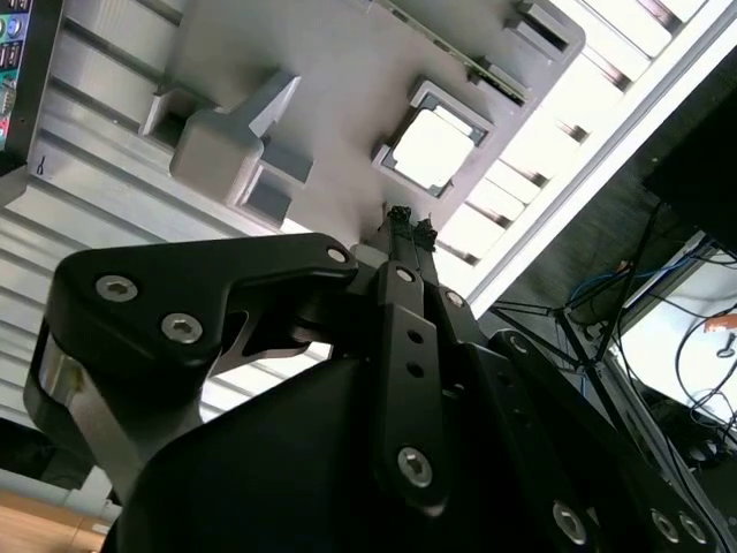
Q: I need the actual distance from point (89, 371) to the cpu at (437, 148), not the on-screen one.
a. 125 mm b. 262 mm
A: b. 262 mm
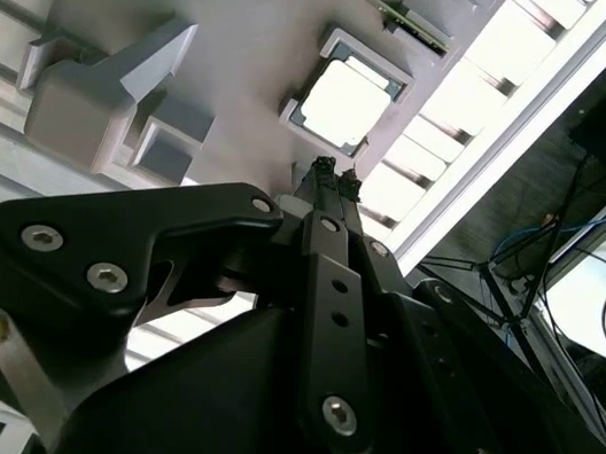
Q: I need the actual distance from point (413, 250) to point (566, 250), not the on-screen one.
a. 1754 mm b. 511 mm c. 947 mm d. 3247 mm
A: c. 947 mm
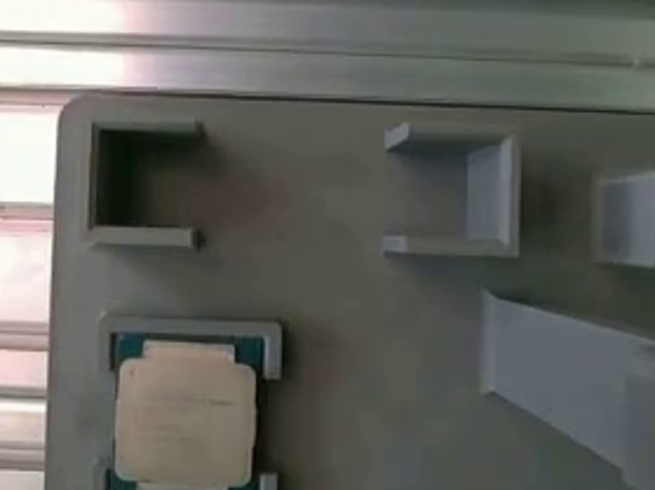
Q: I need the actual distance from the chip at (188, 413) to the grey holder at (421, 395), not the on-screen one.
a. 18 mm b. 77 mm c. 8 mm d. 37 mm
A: b. 77 mm
